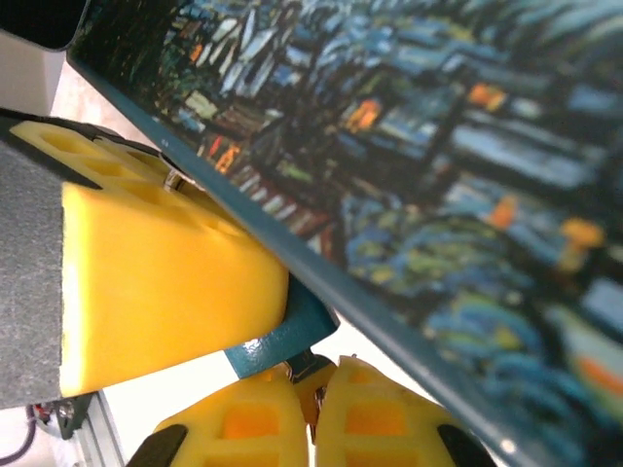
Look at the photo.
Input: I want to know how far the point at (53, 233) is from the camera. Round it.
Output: About 6 centimetres.
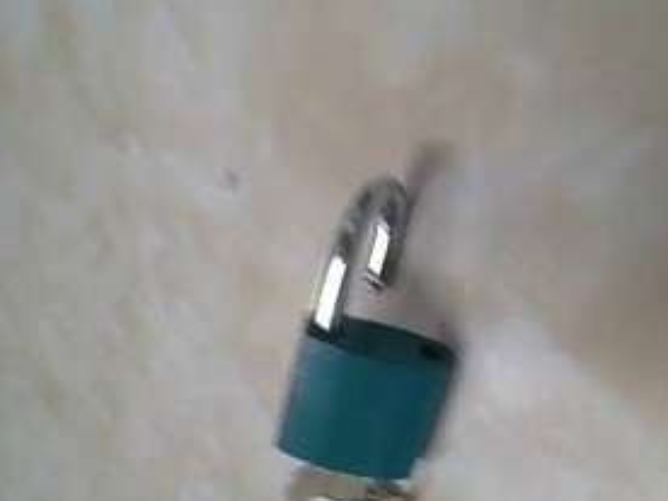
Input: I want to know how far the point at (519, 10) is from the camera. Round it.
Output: About 14 centimetres.
